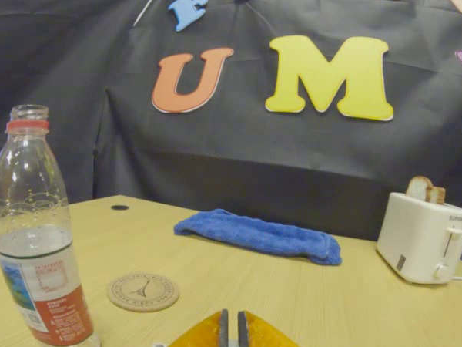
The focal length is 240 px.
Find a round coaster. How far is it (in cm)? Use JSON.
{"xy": [142, 292], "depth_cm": 27.3}
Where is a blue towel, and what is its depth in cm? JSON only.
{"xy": [272, 238], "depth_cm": 50.7}
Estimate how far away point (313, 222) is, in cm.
63.3
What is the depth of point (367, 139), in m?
0.527
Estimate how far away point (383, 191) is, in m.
0.530
